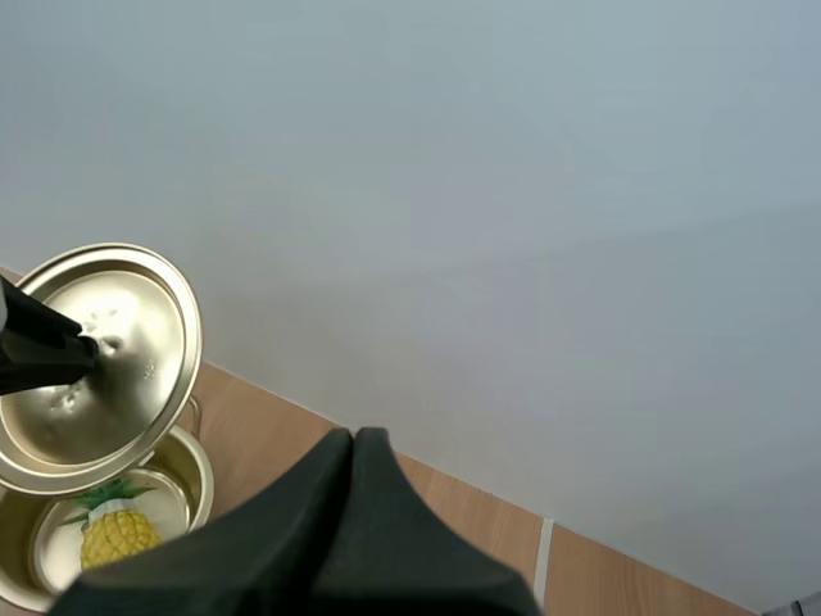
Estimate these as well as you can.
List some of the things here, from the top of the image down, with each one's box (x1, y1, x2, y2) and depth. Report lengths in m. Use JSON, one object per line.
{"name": "metal pot", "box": [0, 426, 214, 612], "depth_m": 0.390}
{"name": "yellow toy pineapple", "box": [64, 479, 162, 571], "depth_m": 0.384}

